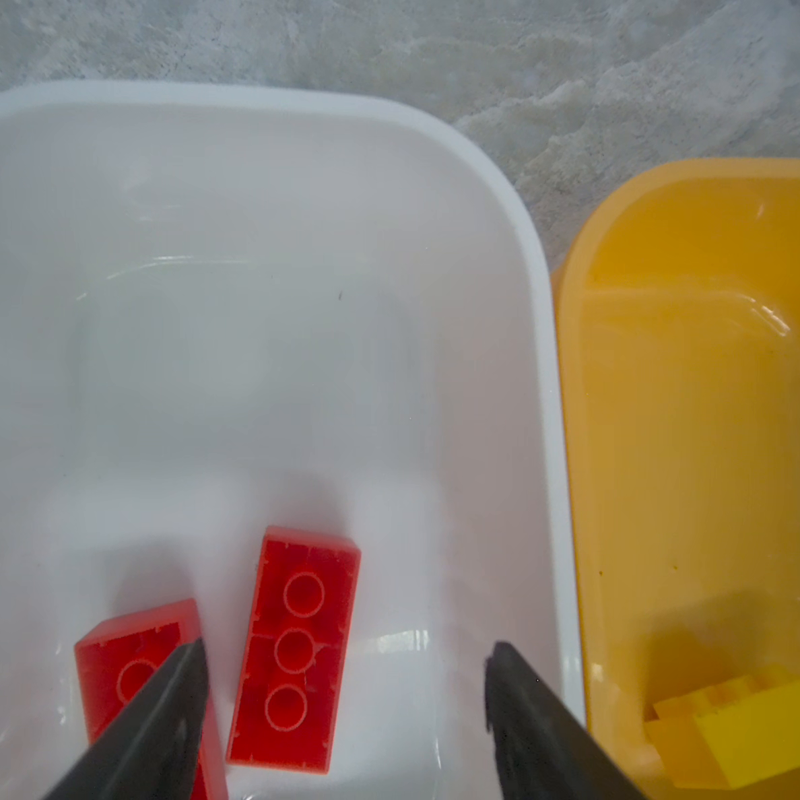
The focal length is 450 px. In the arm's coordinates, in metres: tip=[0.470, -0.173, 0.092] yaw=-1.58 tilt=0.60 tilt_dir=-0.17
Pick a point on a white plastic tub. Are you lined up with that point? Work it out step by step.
White plastic tub: at (201, 315)
Spot straight below the gripper: (323, 601)
Gap right in the image ≈ -0.044 m
Gap up in the image ≈ 0.092 m
Image right, in the arm's axes = (cos(yaw), sin(yaw)) = (cos(-1.58), sin(-1.58)) = (-0.009, -1.000)
Image up, in the arm's axes = (-sin(yaw), cos(yaw)) = (1.000, -0.009)
Move = gap right * image right + gap up * image up = -0.044 * (-0.009, -1.000) + 0.092 * (1.000, -0.009) = (0.092, 0.043) m
New position = tip + move = (0.470, -0.173) + (0.092, 0.043) = (0.562, -0.130) m
Length of the move = sqrt(0.092^2 + 0.043^2) = 0.102 m
Lined up (within 0.02 m)? 0.102 >= 0.02, so no
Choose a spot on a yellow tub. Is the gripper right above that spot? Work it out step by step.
Yellow tub: at (780, 301)
Spot straight below the gripper: (323, 601)
Gap right in the image ≈ 0.191 m
Gap up in the image ≈ 0.104 m
Image right, in the arm's axes = (cos(yaw), sin(yaw)) = (cos(-1.58), sin(-1.58)) = (-0.009, -1.000)
Image up, in the arm's axes = (-sin(yaw), cos(yaw)) = (1.000, -0.009)
Move = gap right * image right + gap up * image up = 0.191 * (-0.009, -1.000) + 0.104 * (1.000, -0.009) = (0.102, -0.192) m
New position = tip + move = (0.470, -0.173) + (0.102, -0.192) = (0.572, -0.365) m
Length of the move = sqrt(0.102^2 + (-0.192)^2) = 0.217 m
Lined up (within 0.02 m)? 0.217 >= 0.02, so no
